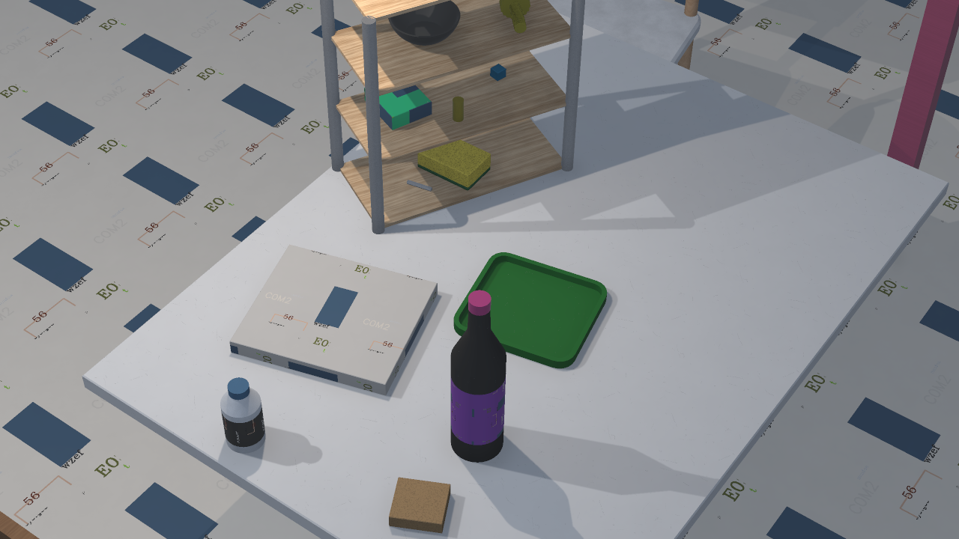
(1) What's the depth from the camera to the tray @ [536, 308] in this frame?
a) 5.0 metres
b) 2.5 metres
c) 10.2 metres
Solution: b
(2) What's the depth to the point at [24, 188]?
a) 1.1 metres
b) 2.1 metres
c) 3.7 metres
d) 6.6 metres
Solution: c
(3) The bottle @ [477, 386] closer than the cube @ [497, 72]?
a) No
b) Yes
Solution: b
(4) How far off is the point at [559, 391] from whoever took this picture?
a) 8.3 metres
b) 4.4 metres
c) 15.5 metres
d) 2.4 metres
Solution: d
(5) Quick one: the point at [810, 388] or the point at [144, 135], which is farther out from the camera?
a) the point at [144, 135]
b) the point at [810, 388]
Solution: a
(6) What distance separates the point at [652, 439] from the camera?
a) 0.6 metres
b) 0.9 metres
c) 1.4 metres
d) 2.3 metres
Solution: d
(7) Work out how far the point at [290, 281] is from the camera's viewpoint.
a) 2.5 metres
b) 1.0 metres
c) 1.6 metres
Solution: a
